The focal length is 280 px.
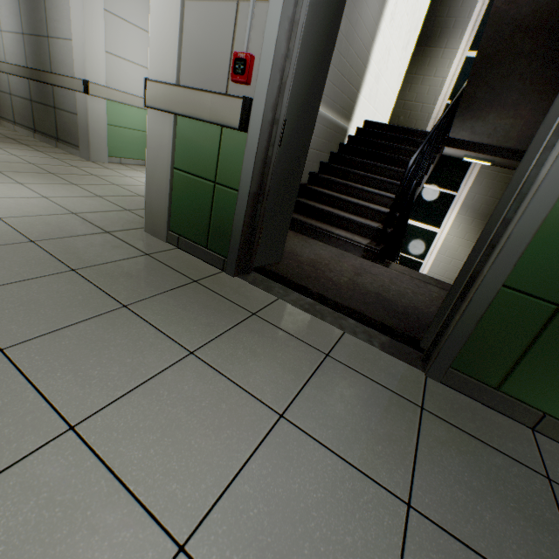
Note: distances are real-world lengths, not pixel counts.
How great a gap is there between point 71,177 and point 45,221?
1716mm

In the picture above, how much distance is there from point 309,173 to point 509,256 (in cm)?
342

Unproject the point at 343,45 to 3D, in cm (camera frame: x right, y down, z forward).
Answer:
(83, -303, 363)

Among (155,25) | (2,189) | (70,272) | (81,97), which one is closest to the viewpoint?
(70,272)

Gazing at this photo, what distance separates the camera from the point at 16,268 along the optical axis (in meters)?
1.57

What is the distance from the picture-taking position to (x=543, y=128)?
1263 millimetres

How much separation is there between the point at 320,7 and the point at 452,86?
6133 millimetres

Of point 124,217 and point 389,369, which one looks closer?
point 389,369

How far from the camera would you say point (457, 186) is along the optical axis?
647 centimetres

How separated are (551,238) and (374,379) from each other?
0.98 metres

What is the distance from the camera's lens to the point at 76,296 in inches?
58.1

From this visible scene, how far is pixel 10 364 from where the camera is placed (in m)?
1.04

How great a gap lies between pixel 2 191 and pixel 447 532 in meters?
3.83

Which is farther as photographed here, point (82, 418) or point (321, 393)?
point (321, 393)

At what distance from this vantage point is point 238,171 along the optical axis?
1.85 meters

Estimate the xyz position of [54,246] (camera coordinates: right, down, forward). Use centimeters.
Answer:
(-152, -22, 188)

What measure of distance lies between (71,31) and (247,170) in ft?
15.4

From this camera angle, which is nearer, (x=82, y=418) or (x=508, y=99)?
(x=82, y=418)

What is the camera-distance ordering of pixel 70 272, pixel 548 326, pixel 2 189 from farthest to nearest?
pixel 2 189 > pixel 70 272 > pixel 548 326

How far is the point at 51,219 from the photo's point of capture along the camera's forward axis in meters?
2.26

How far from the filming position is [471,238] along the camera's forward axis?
6.44 m

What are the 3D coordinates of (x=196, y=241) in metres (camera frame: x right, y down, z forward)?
(-0.66, -0.30, 2.23)

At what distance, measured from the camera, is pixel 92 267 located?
69.3 inches
